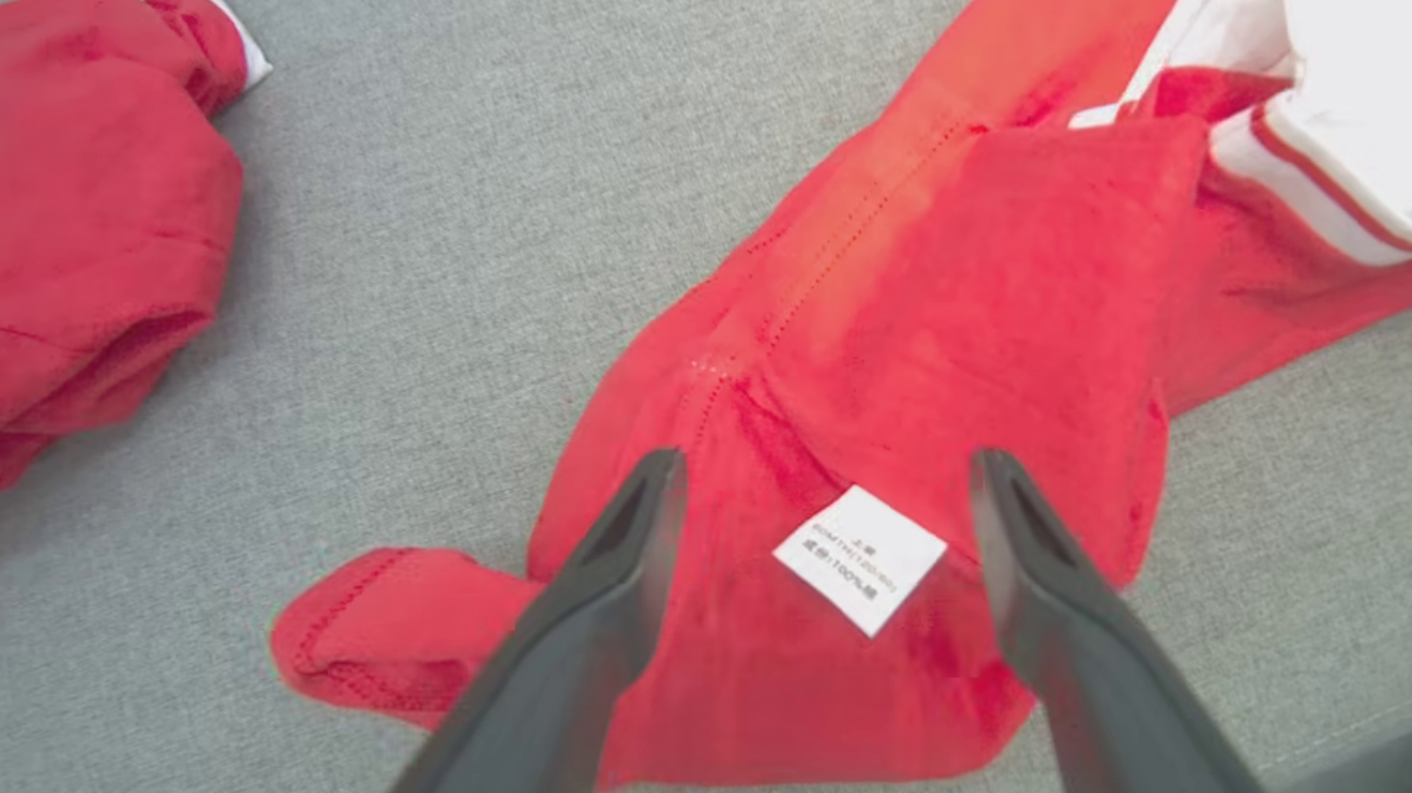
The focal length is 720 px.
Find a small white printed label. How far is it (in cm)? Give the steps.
Pixel: (862, 558)
Endpoints: (817, 514), (910, 593)
Size in the image = √((910 − 817)² + (593 − 514)²) = 122 px
Physical size ≈ 2.6 cm
Distance from the camera = focal length × physical size / size in the image = 720 × 2.6 / 122 = 15.3 cm
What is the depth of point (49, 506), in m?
0.222
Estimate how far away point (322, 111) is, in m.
0.245
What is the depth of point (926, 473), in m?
0.159
